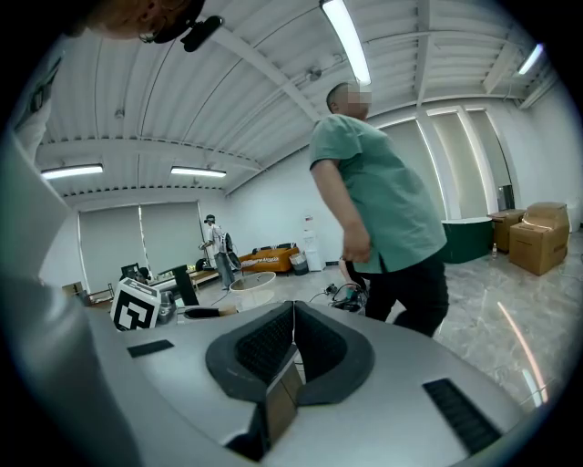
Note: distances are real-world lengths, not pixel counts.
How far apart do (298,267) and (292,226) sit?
105.4 centimetres

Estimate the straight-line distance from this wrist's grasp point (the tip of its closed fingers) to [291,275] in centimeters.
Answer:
304.8

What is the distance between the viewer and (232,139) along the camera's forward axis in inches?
85.82

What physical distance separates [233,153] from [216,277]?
3475 mm

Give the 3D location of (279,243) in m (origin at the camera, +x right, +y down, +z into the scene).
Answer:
(-0.386, 0.280, 3.669)

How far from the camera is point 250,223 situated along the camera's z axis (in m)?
4.130

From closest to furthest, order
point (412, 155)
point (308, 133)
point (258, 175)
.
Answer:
point (412, 155), point (308, 133), point (258, 175)

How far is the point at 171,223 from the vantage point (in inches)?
126.51

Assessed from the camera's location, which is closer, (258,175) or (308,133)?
(308,133)

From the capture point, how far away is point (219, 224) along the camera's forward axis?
169.23 inches

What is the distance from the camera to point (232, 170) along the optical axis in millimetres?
3365

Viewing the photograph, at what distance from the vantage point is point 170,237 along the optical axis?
10.439ft

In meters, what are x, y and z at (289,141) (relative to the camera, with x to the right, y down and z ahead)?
(-0.096, -2.047, 2.731)

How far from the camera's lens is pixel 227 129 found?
6.247 feet

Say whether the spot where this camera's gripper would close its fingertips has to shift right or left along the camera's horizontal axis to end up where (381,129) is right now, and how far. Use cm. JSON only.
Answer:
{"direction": "right", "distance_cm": 172.3}

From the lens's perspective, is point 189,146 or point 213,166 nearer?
point 189,146

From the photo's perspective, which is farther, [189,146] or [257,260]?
[257,260]

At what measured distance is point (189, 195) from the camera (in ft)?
11.595

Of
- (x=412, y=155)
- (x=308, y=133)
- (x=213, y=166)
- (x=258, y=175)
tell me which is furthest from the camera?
(x=258, y=175)

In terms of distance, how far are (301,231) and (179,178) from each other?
342.0 cm

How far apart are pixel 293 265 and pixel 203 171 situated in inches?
105.58

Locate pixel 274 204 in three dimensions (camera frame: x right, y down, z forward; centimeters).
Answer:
(-49.5, -75.6, 353.2)

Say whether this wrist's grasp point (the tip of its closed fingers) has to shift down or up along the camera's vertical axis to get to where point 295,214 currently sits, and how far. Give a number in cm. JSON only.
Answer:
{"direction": "up", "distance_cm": 50.5}

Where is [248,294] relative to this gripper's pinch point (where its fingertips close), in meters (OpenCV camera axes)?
(-0.499, 0.624, 1.316)

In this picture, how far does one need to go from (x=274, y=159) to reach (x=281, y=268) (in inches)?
101.42

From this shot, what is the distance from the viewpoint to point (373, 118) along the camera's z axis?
6.623 feet

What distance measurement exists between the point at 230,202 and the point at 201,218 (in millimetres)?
1134
